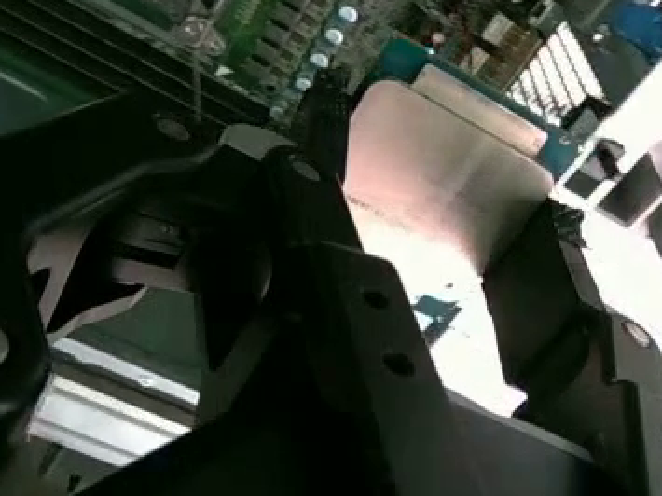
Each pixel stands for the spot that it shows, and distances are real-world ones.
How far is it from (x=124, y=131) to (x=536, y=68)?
23.1 centimetres

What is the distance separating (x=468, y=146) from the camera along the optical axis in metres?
0.14

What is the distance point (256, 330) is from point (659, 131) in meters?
0.15

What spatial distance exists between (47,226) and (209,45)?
0.931 ft

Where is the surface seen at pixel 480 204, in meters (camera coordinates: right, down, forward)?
(0.030, -0.009, 0.149)

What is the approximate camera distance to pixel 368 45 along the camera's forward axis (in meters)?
0.34

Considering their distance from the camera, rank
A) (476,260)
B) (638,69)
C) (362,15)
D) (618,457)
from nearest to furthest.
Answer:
(618,457)
(476,260)
(638,69)
(362,15)

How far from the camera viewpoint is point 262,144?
0.12 m

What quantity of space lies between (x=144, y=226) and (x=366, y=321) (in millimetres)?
38

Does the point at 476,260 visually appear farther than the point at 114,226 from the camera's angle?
Yes

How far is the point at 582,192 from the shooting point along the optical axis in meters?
0.21

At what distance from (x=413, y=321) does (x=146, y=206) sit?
0.04m

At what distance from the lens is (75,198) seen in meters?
0.09

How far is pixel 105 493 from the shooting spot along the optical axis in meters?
0.06

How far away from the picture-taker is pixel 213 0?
33.7cm

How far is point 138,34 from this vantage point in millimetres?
351

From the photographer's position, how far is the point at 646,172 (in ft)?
1.21

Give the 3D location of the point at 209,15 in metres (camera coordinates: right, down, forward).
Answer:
(-0.055, -0.106, 0.340)

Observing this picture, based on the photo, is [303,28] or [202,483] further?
[303,28]

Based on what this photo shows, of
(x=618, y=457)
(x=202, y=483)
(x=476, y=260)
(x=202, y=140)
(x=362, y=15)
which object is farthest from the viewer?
(x=362, y=15)

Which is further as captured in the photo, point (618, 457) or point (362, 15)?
point (362, 15)

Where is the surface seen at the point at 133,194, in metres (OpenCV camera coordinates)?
(-0.026, -0.007, 0.098)

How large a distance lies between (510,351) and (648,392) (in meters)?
0.04
